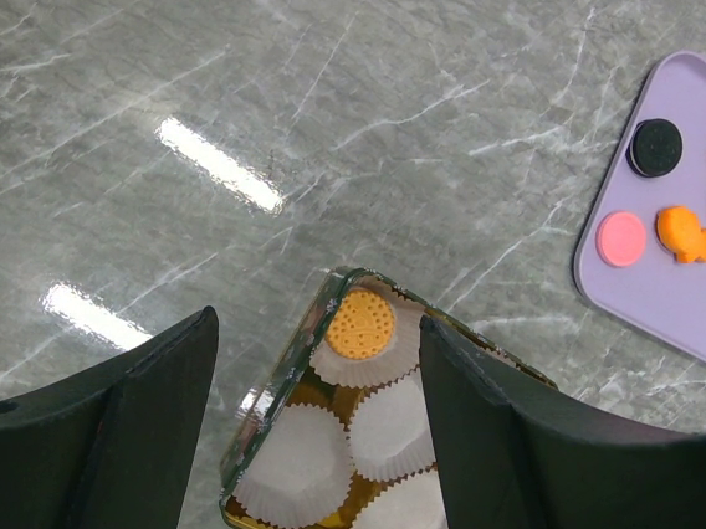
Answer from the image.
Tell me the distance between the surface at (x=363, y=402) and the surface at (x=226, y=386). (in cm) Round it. 9 centimetres
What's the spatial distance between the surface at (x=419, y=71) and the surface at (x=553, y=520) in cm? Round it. 33 centimetres
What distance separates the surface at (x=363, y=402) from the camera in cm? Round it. 32 centimetres
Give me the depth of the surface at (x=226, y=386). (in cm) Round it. 32 centimetres
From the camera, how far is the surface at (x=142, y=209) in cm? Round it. 30 centimetres
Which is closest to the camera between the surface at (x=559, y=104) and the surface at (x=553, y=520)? the surface at (x=553, y=520)
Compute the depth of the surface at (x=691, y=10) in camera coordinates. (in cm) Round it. 41 centimetres
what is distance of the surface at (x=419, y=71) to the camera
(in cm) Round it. 35 centimetres
